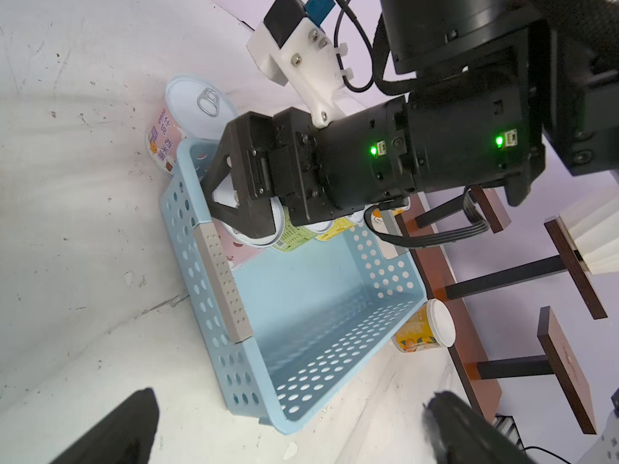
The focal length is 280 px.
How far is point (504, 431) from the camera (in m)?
0.613
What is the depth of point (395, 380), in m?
0.419
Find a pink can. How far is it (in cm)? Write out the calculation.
Location: (195, 112)
Edges: (156, 164), (212, 85)
Span in pixels = √((212 − 156)² + (164 − 85)²) = 97 px
Actual span ≈ 9.2 cm
Distance from the camera = focal length × actual span ÷ span in pixels = 280 × 9.2 ÷ 97 = 26.6 cm
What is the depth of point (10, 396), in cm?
16.6
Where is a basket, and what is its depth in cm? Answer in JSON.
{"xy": [296, 317], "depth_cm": 32.9}
